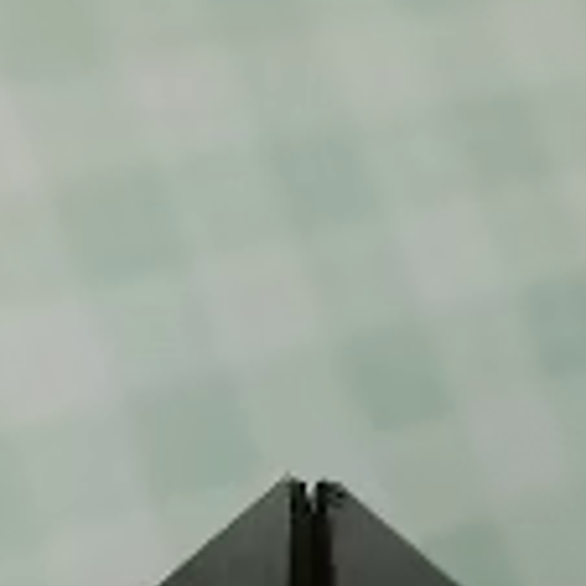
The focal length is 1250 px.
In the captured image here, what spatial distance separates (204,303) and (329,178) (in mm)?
65

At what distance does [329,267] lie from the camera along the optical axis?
0.434 meters

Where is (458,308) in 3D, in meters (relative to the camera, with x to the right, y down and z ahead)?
(0.059, 0.006, 0.445)

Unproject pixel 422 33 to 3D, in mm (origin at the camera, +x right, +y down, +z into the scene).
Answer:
(48, -96, 466)

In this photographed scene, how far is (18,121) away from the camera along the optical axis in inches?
16.27

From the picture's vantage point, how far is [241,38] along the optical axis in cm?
44.2

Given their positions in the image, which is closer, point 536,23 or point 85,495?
point 85,495

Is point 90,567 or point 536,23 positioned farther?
point 536,23

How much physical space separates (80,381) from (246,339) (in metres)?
0.057

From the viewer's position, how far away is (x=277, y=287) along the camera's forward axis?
0.427 m

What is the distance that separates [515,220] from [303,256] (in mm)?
85

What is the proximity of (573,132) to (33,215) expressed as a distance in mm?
206

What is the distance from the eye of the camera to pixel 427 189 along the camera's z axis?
1.484 ft

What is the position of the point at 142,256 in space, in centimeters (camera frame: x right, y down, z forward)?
(-5.0, -1.2, 41.6)

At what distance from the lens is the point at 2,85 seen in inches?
16.30

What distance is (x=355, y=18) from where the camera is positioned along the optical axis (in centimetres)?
45.8

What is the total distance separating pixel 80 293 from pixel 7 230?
0.100 ft

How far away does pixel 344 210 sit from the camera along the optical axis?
0.441m

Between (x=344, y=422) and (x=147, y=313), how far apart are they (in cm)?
7.6

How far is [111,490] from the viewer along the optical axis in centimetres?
39.7
